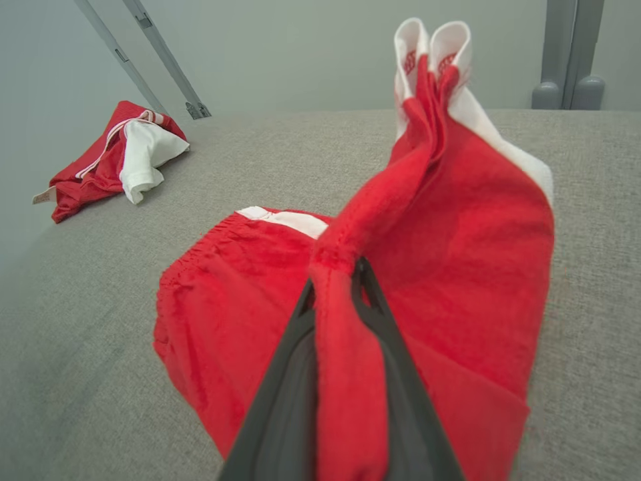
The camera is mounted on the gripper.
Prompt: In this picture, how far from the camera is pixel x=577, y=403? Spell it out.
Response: five inches

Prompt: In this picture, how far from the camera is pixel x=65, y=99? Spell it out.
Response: thirty-one inches

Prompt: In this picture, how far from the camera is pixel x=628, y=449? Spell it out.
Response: four inches

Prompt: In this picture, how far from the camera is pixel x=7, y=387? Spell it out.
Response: eleven inches

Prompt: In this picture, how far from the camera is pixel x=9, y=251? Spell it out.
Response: thirty inches

